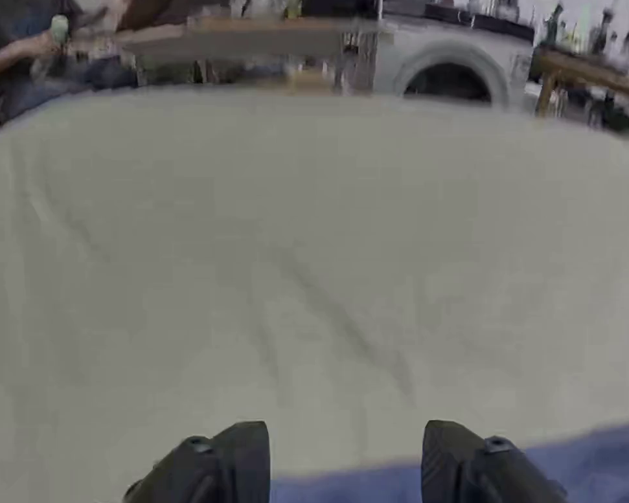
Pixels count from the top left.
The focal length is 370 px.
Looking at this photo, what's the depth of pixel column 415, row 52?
About 43.9 inches from the camera.
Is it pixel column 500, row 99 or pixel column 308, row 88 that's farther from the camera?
Pixel column 308, row 88.
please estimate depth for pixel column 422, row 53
Around 43.9 inches.
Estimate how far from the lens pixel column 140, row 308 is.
About 11.2 inches.
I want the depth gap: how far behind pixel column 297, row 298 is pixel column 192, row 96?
Pixel column 192, row 96 is farther by 23.2 inches.
